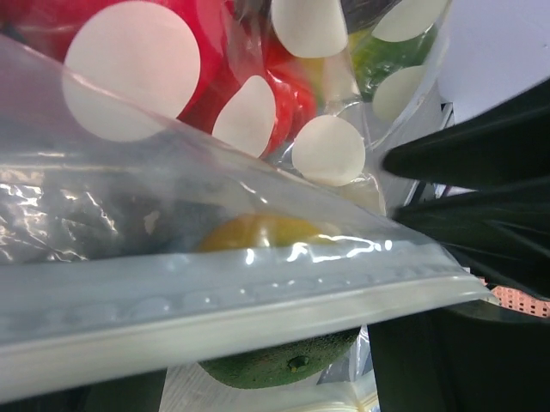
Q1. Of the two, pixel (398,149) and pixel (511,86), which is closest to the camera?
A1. Pixel (398,149).

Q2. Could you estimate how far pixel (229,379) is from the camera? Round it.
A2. 3 inches.

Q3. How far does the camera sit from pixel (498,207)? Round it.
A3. 5 inches.

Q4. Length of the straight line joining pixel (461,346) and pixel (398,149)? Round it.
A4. 5 inches.

